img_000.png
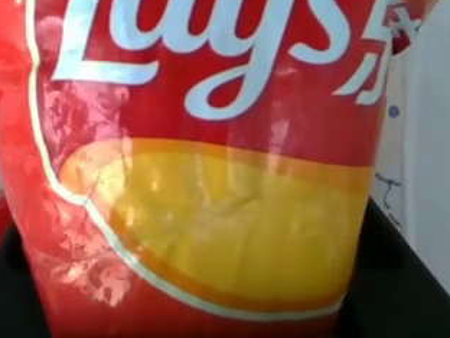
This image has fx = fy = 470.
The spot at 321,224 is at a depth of 69 millimeters.
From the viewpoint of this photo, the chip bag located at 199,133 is 60 millimeters away.
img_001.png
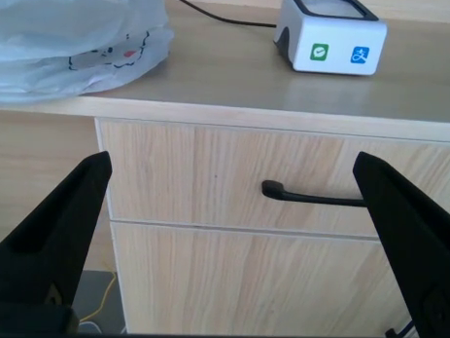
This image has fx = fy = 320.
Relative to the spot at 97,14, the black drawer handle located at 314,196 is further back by 102 millimeters.
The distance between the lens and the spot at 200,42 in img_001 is 407 millimeters.
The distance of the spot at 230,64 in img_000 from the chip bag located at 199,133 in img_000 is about 9 millimeters.
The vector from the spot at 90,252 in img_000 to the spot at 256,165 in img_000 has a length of 25 millimeters.
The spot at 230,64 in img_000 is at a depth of 59 millimeters.
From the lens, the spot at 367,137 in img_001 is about 287 millimeters away.
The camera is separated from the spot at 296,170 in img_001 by 308 millimeters.
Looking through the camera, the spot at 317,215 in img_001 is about 344 millimeters away.
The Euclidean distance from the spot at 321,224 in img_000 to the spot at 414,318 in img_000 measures 22 millimeters.
